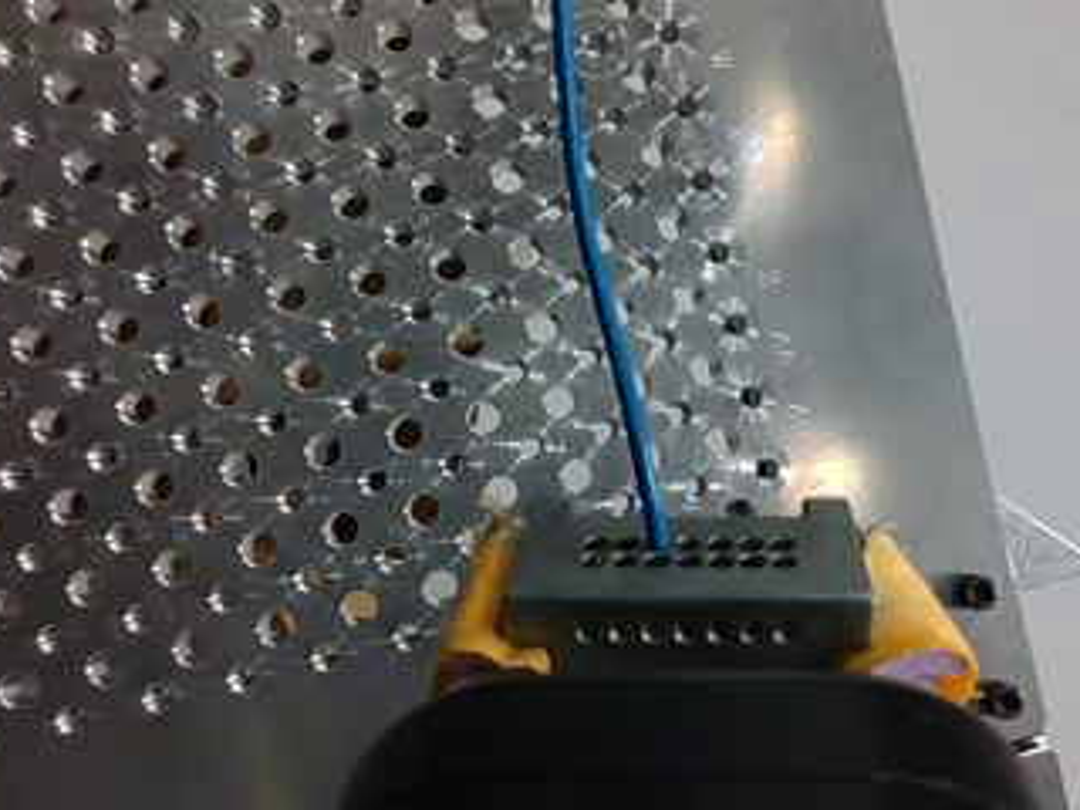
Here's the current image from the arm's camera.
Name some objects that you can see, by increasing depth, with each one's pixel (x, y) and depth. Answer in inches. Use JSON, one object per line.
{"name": "black bolt", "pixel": [997, 700], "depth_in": 10.8}
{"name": "black bolt", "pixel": [977, 592], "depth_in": 11.0}

